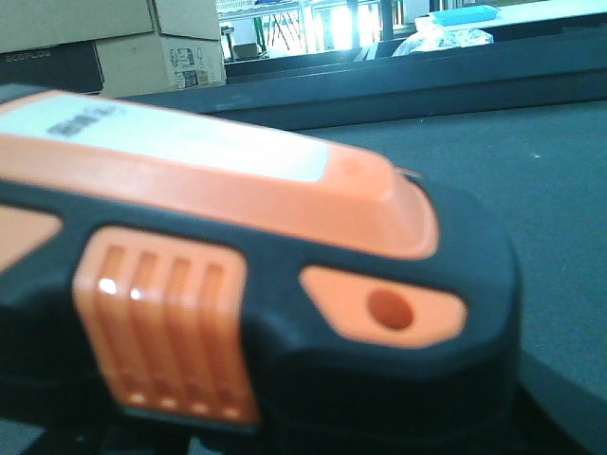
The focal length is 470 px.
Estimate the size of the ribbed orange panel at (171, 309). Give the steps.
Actual size ≈ 2.6 cm
Opposite edges: (156, 411), (182, 239)
Size in the image = √((182 - 156)² + (411 - 239)²) = 174 px
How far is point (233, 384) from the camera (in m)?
0.064
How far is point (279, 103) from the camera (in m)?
0.694
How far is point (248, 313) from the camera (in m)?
0.061
